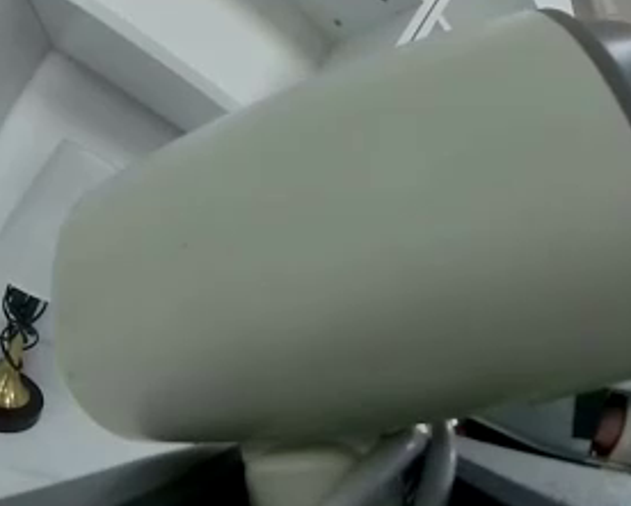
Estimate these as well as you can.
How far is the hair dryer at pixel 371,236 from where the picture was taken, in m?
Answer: 0.054 meters
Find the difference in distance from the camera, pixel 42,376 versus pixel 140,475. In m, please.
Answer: 0.397 meters
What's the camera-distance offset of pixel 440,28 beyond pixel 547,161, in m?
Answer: 0.406 meters
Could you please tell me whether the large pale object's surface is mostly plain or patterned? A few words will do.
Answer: Mostly plain
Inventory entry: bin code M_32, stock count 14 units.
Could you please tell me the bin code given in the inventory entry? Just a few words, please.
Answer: M_32
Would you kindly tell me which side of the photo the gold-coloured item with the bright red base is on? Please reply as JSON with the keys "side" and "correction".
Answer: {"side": "left", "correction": "The base of the gold-coloured item is black, not bright red."}
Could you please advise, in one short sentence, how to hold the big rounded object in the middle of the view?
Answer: Please hold it steadily by the narrower part underneath, as its body is wide and rounded.
